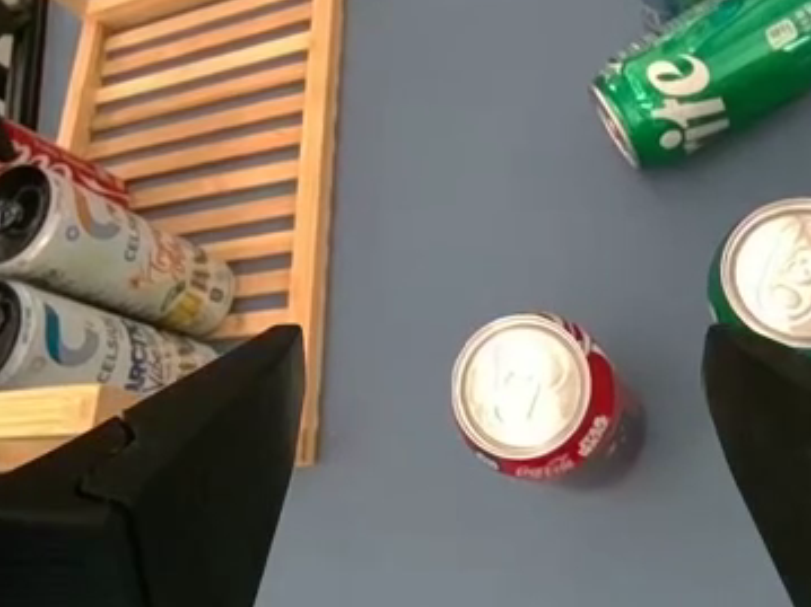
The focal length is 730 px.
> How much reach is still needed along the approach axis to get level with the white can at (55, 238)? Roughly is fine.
roughly 9 inches
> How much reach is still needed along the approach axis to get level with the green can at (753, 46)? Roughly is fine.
roughly 11 inches
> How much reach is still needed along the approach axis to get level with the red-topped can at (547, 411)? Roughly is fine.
roughly 5 inches
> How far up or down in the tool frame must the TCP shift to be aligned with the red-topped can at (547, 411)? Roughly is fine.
down by 4 inches
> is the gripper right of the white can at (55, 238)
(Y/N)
Y
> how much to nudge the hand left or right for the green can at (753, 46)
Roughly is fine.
right by 6 inches
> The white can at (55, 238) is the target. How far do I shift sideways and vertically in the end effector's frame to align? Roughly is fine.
left by 8 inches, down by 3 inches
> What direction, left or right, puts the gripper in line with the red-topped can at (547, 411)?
right
